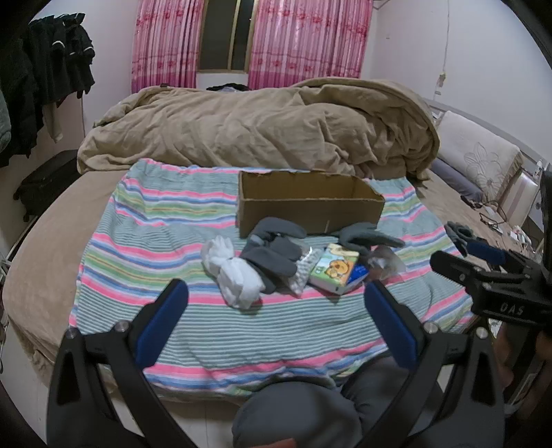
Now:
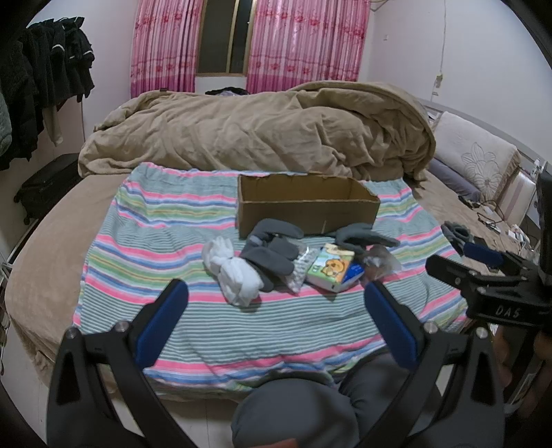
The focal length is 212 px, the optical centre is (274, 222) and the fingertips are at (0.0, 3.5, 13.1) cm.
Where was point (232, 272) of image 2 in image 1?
[232, 273]
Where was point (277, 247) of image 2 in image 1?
[279, 247]
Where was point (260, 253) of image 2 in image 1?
[261, 253]
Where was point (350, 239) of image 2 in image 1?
[354, 239]
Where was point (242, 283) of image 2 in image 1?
[242, 285]
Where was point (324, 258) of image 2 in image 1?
[328, 259]
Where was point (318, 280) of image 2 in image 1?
[321, 281]
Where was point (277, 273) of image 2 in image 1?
[279, 274]
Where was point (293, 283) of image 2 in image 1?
[296, 284]
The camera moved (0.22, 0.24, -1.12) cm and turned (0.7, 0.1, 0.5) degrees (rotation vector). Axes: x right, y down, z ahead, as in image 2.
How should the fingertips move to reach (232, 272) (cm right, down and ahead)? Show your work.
In image 1: (232, 273)
Lens distortion: small
With the camera's turn undone = (232, 273) rotated by (-0.7, -0.1, -0.5) degrees = (232, 276)
Disparity in y = 276 - 272 = 4 px, too small to triangulate
Depth ≈ 23.4 cm
Right of the camera ≈ -4.8 cm
Down from the camera ≈ 5.6 cm
From the fingertips = (right, down, depth) - fingertips = (-4.8, 5.6, 23.4) - (0.0, 3.5, 13.1) = (-4.8, 2.1, 10.3) cm
Would the fingertips close on that exact spot? no
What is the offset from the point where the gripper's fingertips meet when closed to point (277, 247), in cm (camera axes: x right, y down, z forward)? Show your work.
In image 1: (279, 247)
Lens distortion: small
With the camera's turn undone = (279, 247) rotated by (-0.7, -0.1, -0.5) degrees = (279, 250)
Disparity in y = 250 - 247 = 3 px, too small to triangulate
Depth ≈ 28.1 cm
Right of the camera = (x - centre x) · depth / focal length = (277 - 274) · 28.1 / 212 = 0.4 cm
Down from the camera = (y - centre y) · depth / focal length = (247 - 222) · 28.1 / 212 = 3.3 cm
From the fingertips = (right, down, depth) - fingertips = (0.4, 3.3, 28.1) - (0.0, 3.5, 13.1) = (0.4, -0.2, 15.0) cm
Would the fingertips close on that exact spot? no
